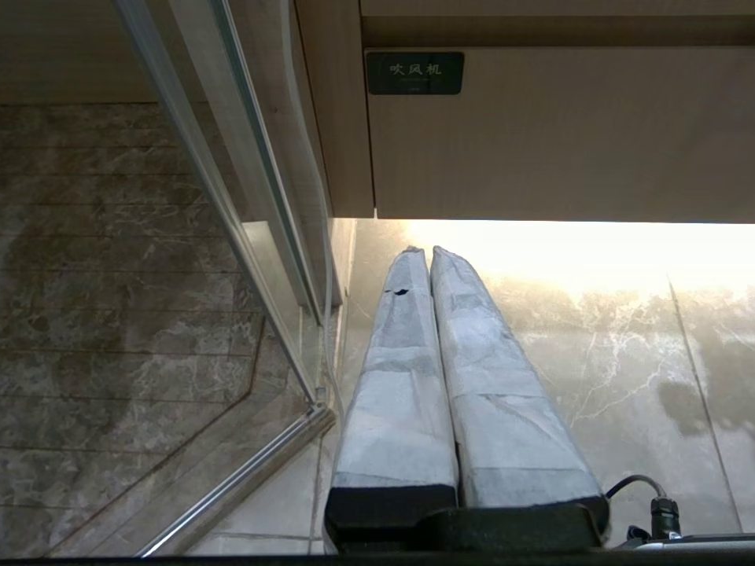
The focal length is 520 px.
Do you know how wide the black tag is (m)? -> 0.044
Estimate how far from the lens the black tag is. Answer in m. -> 0.550
